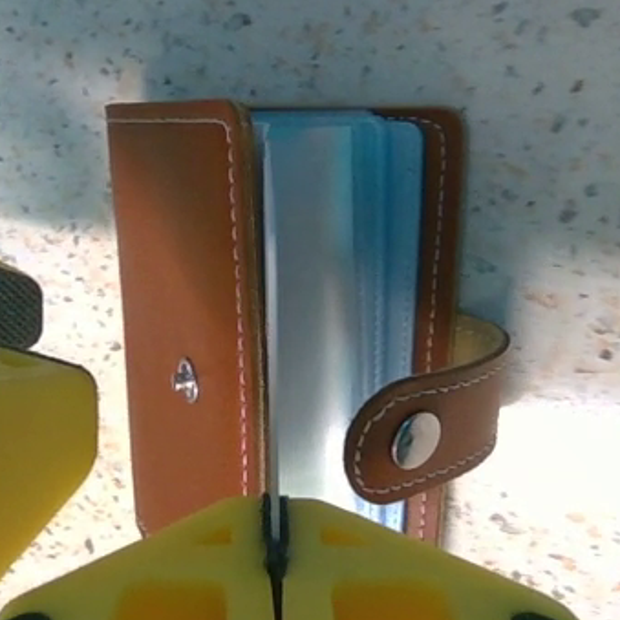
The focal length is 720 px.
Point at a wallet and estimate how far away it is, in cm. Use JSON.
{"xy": [308, 363], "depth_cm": 12.3}
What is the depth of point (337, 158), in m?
0.118
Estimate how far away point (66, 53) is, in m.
0.187
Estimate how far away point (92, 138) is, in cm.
18.8
